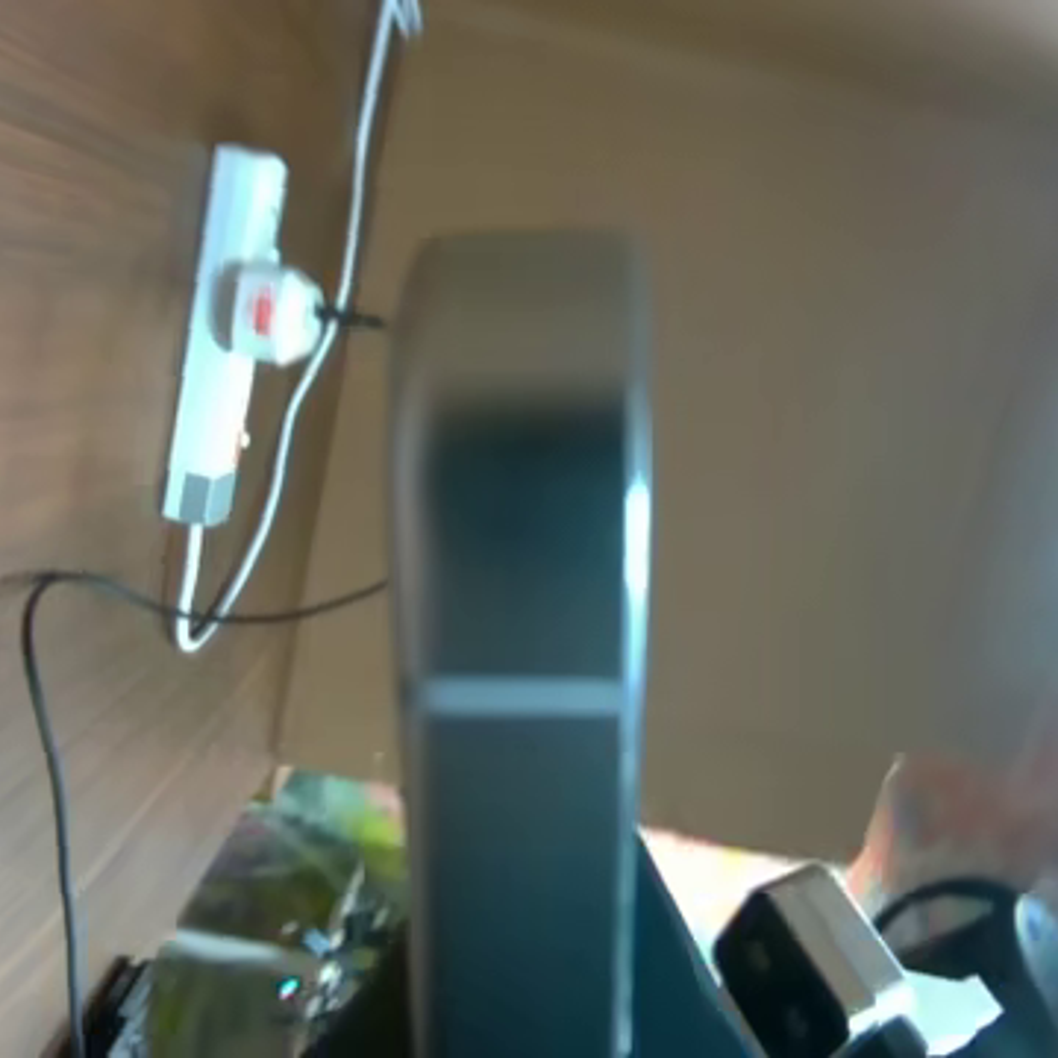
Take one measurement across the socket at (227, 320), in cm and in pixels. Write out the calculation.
Real size ≈ 19.9 cm
Edges: (197, 524), (253, 149)
Apparent size = sqrt((253 - 197)^2 + (524 - 149)^2) = 379 px
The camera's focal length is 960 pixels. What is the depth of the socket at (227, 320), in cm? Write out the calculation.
Depth = focal length * real size / apparent size = 960 * 19.9 / 379 = 50.4 cm
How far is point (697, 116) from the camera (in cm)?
84.7
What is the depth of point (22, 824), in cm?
42.9
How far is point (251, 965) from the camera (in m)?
2.188
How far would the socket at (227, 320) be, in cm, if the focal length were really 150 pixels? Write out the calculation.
Depth = focal length * real size / apparent size = 150 * 19.9 / 379 = 7.9 cm
